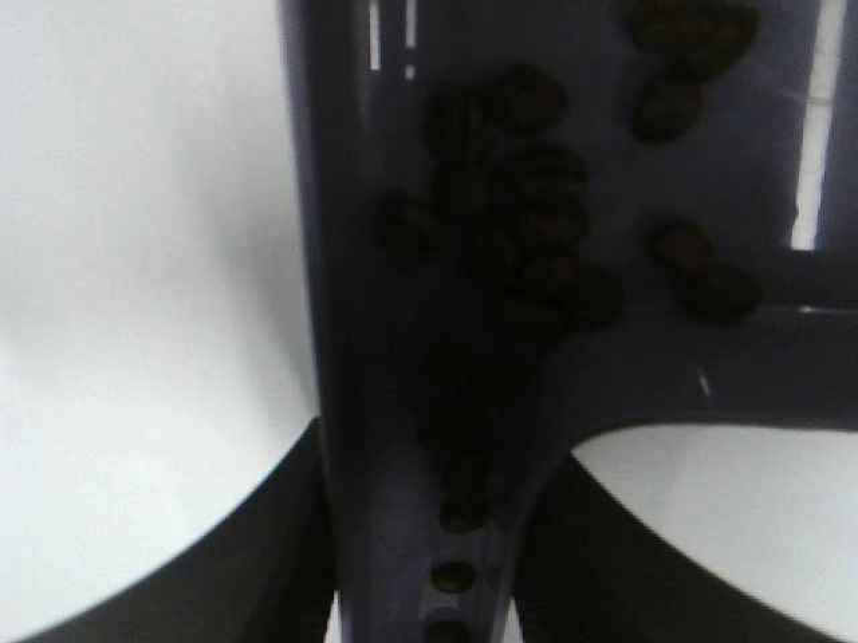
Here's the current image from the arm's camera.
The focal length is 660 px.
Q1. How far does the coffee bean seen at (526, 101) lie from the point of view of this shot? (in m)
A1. Around 0.094 m.

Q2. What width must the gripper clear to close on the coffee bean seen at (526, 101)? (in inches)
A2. 0.4 in or so.

